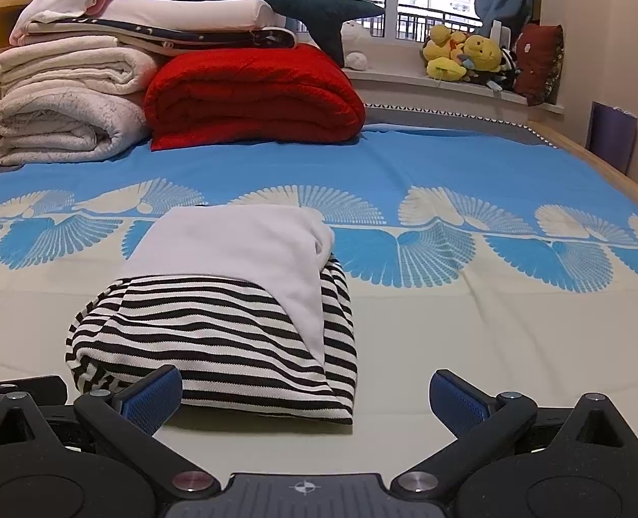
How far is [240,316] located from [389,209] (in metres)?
0.428

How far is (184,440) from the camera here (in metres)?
0.292

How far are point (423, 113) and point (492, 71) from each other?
461 mm

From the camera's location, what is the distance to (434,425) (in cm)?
31.8

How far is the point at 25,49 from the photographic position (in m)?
0.791

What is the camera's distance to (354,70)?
139.2 cm

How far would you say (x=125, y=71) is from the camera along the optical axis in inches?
35.29

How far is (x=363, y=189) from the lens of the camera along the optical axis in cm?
76.6

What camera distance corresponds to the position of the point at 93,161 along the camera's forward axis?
927 millimetres

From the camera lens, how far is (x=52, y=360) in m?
0.348

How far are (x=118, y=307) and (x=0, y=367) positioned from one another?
0.205m

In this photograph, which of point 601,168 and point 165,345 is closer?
point 165,345

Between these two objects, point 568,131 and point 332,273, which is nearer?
point 332,273

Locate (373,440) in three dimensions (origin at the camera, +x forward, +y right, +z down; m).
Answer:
(0.306, 0.049, 0.158)

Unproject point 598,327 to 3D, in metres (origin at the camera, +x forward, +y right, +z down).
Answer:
(0.434, 0.399, 0.090)

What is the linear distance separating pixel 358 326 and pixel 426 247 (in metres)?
0.222

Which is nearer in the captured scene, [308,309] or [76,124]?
[308,309]

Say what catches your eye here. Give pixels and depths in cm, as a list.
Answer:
- garment [228,316]: 33.4 cm
